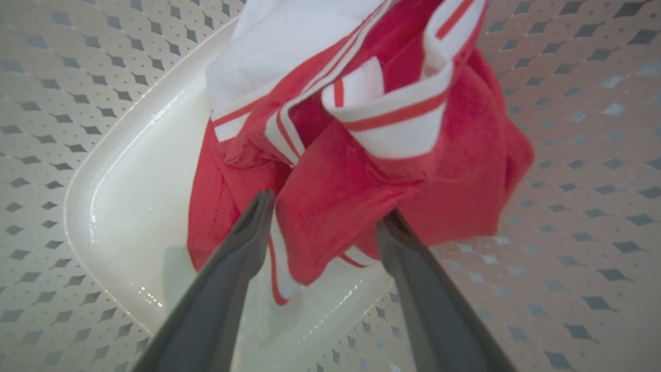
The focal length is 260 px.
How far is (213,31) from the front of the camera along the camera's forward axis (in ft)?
0.474

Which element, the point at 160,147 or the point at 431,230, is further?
the point at 160,147

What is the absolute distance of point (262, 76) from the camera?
0.125m

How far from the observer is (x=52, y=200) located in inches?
5.06

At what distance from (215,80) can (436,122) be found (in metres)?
0.121

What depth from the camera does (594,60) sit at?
0.106 m

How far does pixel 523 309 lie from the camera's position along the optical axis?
10.4cm

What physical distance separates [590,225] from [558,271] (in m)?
0.023

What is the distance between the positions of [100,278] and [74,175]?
0.059 metres

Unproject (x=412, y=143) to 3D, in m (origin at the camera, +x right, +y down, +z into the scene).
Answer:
(0.023, -0.012, 0.072)

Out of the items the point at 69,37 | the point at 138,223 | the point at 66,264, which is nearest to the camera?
the point at 69,37

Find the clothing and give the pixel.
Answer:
(342,197)

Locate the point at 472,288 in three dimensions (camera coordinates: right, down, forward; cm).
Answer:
(7.1, 5.1, 12.8)

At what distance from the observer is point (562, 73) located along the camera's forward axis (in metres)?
0.120

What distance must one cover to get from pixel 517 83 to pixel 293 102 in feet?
0.421

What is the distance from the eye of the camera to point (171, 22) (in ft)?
0.405

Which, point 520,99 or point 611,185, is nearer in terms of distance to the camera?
point 611,185

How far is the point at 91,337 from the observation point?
11.9 centimetres
